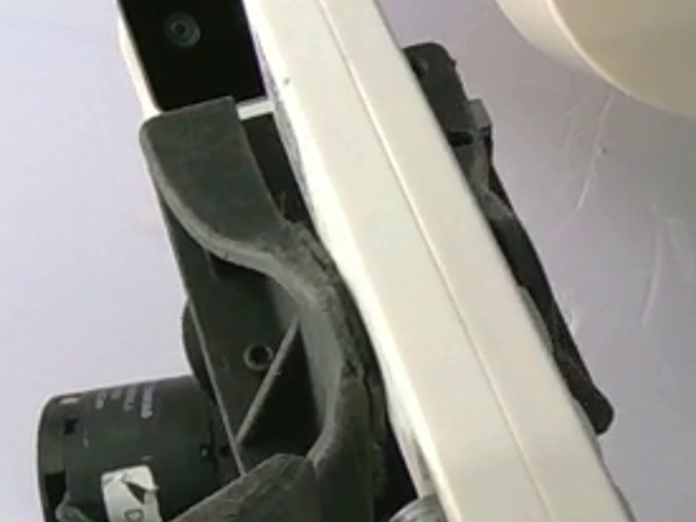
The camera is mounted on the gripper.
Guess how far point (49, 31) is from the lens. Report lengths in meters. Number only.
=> 0.769
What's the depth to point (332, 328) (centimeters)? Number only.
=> 15.3
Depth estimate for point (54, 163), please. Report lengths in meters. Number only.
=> 0.754
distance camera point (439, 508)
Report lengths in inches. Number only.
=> 5.4
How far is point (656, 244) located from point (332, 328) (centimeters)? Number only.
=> 64.4
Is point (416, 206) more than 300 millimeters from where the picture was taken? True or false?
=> false
